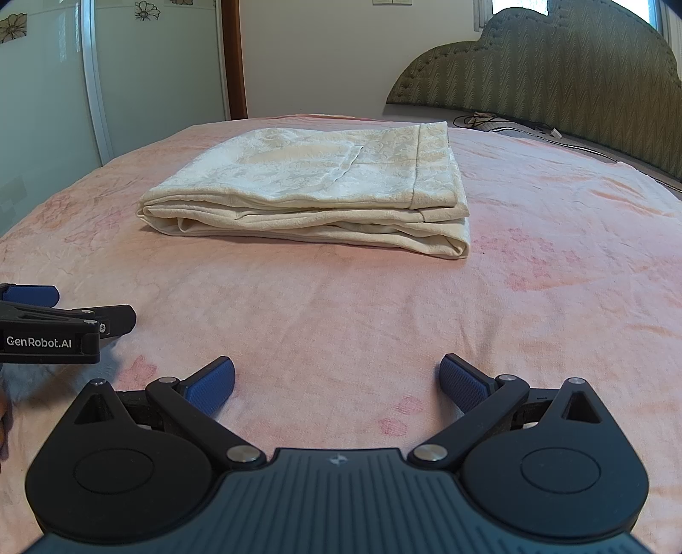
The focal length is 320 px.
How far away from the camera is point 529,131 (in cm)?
97.0

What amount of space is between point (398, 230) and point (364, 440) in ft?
0.439

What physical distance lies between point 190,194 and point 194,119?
1.341m

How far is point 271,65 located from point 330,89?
0.361 meters

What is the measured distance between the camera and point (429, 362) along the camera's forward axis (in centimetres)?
15.1

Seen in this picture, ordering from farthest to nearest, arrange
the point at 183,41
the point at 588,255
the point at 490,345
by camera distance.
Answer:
the point at 183,41
the point at 588,255
the point at 490,345

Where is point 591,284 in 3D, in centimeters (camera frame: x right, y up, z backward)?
(20.1, 0.5, -20.4)

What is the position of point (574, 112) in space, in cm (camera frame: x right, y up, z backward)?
(105.7, 82.4, -101.7)

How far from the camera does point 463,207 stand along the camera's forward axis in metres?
0.191

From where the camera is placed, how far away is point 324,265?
0.205m

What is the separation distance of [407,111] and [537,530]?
1.570m

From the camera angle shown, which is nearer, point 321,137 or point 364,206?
point 364,206

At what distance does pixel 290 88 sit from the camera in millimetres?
1387

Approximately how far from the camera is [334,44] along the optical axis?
1.192 m

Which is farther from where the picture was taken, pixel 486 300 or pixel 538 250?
pixel 538 250

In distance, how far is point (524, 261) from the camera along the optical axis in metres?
0.225

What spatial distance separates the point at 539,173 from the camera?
0.417m

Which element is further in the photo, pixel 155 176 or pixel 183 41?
pixel 183 41

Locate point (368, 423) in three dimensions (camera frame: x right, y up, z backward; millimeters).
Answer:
(10, -57, -128)

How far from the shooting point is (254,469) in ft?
0.181

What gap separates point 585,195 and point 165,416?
529 mm

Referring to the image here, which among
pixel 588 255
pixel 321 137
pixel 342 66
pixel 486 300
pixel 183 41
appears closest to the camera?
pixel 486 300

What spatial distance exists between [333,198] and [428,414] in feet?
0.471
